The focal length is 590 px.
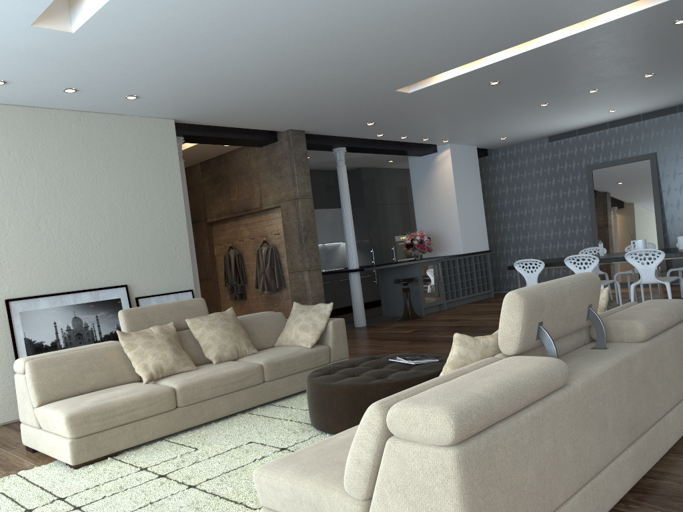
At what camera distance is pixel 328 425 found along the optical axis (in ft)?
12.5

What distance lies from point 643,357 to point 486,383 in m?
1.20

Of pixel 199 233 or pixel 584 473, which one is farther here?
pixel 199 233

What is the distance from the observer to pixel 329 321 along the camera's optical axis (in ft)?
17.9

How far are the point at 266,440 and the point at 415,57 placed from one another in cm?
385

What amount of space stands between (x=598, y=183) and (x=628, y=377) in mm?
9186

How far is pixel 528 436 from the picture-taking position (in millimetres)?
1912

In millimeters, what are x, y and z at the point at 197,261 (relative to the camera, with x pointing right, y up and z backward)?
(-2466, -86, -10149)

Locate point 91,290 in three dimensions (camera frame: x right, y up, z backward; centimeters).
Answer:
(-257, -35, -606)

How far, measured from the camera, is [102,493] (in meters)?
3.27

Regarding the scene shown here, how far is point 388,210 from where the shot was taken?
514 inches

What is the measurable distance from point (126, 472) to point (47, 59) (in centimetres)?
325

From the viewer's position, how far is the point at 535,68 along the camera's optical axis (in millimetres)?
6635

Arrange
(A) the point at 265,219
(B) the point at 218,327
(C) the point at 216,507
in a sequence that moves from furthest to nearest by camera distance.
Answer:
(A) the point at 265,219 > (B) the point at 218,327 > (C) the point at 216,507

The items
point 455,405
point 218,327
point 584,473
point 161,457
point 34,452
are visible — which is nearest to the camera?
point 455,405

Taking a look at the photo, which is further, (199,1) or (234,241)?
(234,241)

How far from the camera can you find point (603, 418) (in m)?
2.32

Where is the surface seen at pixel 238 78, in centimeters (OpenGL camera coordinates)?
(-100, 172, -573)

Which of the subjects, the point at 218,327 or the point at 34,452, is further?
the point at 218,327

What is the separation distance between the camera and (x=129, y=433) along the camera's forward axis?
399 centimetres

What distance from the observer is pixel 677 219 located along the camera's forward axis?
10.0 meters

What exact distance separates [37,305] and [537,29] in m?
5.35

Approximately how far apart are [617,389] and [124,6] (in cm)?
373
